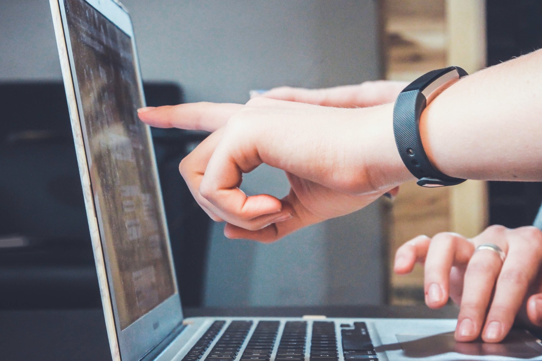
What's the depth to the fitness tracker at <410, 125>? It's roughly 34.0 cm from the lens.
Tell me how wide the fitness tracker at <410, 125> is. About 1.5 cm across.
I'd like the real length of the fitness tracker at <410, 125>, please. close to 6.9 cm
